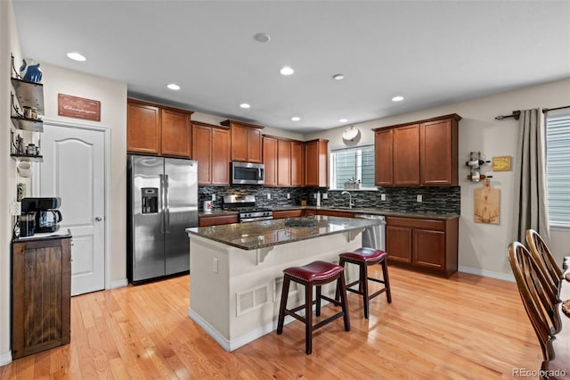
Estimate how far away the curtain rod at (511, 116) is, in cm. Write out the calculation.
Endpoints: (494, 117), (519, 117)
Actual size: about 34.4 cm
Size in the image = 519 - 494 = 25 px
Focal length: about 270 px
Depth = focal length * actual size / size in the image = 270 * 34.4 / 25 = 371.5 cm
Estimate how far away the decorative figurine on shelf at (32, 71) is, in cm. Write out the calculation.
Endpoints: (30, 59), (30, 81)
Actual size: about 18.0 cm
Size in the image = 81 - 59 = 22 px
Depth = focal length * actual size / size in the image = 270 * 18.0 / 22 = 220.9 cm
